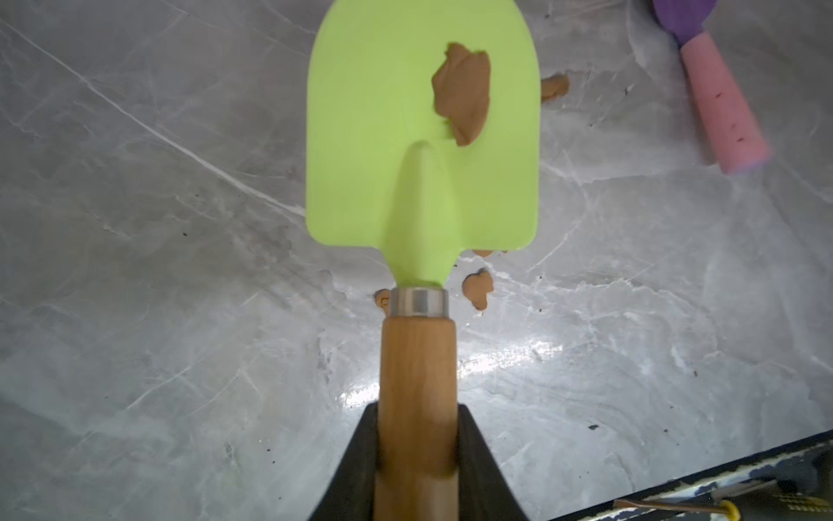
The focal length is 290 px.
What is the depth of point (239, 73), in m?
0.198
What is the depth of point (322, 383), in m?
0.212
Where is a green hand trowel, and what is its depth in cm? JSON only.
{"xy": [414, 196], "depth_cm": 9.4}
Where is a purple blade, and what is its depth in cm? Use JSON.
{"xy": [675, 18], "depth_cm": 22.8}
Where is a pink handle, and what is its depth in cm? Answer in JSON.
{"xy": [733, 131], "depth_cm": 21.0}
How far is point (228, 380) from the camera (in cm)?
20.4
